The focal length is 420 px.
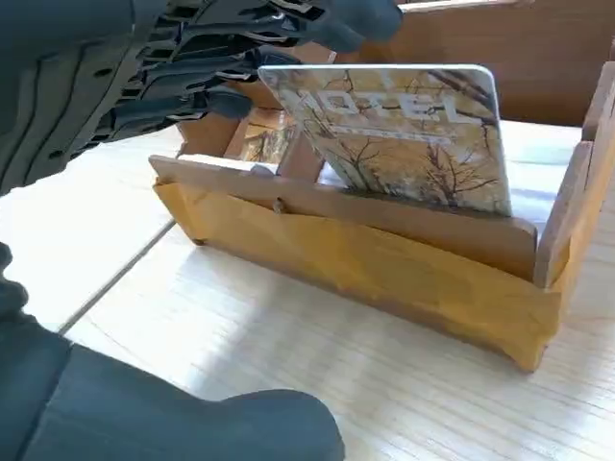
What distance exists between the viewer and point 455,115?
0.087 metres

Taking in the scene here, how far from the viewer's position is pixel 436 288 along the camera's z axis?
6.02 inches

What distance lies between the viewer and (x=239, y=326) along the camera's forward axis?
0.692ft

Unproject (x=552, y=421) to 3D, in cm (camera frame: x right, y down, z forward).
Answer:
(8.0, 6.2, 13.7)

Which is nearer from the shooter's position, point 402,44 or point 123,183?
point 402,44

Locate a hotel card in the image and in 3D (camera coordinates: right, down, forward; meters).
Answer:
(405, 134), at (0.024, -0.023, 0.102)

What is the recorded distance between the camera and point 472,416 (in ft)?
0.478

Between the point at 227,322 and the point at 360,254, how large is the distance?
8.7cm

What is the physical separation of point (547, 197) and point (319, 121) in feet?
0.257

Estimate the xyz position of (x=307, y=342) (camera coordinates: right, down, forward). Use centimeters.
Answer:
(0.0, 5.1, 19.1)

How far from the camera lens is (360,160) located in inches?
4.90

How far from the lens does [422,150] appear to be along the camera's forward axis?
0.105 m

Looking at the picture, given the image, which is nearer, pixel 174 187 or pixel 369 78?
pixel 369 78

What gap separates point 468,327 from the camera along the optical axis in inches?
6.21

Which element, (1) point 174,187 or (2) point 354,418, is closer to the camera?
(2) point 354,418

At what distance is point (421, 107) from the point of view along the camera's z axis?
8.9 centimetres

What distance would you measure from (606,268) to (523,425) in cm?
7.7

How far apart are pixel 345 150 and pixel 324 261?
78 millimetres
